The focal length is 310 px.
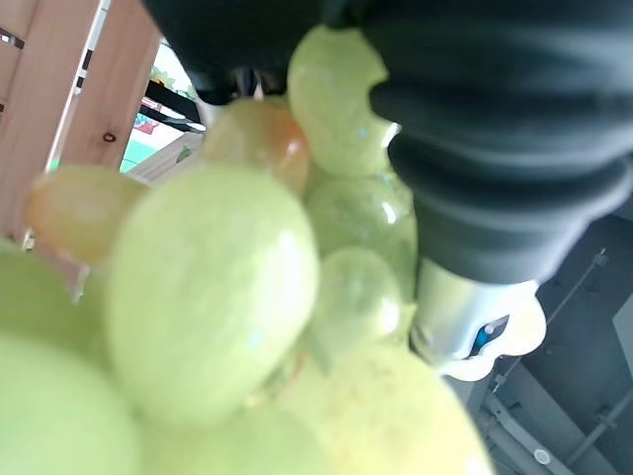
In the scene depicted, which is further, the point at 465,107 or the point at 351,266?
the point at 351,266

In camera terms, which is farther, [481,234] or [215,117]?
[215,117]

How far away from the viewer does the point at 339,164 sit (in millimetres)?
77

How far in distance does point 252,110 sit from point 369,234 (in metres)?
0.042

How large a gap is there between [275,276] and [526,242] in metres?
0.049

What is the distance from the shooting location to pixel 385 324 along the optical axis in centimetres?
7.2

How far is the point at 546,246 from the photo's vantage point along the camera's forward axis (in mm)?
62

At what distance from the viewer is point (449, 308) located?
7.6cm

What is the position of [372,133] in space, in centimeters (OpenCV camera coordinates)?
(1.1, -2.8, 7.1)

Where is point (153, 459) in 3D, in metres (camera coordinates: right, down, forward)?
(-0.030, 0.036, 0.055)

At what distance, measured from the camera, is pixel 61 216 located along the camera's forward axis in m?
0.067

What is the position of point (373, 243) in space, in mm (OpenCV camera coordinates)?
(13, -3, 78)

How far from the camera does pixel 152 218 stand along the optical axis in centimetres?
5.8

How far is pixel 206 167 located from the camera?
64 mm

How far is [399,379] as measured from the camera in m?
0.070

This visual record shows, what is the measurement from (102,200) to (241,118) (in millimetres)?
37

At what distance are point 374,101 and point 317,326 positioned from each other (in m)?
0.049

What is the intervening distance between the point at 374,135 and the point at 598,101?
3.9 centimetres

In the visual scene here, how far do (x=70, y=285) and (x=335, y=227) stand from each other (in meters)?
0.064

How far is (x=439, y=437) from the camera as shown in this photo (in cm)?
6.7
